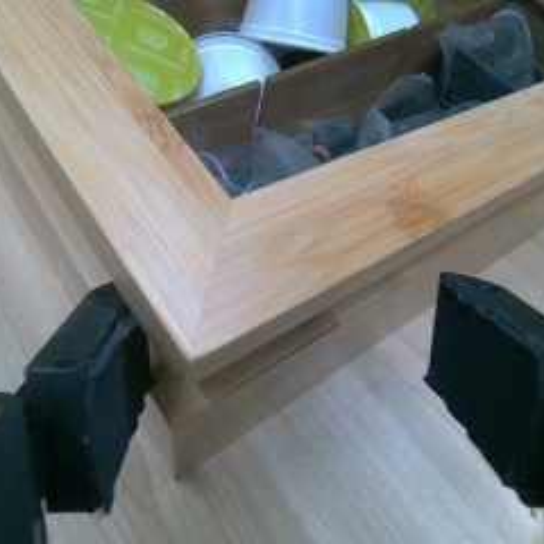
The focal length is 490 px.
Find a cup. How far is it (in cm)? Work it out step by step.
Location: (298, 23)
Opposite edges: (241, 26), (345, 26)
Apparent size = 345 - 241 = 104 px
Actual size: about 4.2 cm
Depth = focal length * actual size / apparent size = 490 * 4.2 / 104 = 19.8 cm
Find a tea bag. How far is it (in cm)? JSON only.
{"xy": [488, 48], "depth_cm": 19.0}
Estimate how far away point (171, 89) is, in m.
0.165
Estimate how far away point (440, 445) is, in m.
0.181
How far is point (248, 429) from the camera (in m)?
0.168
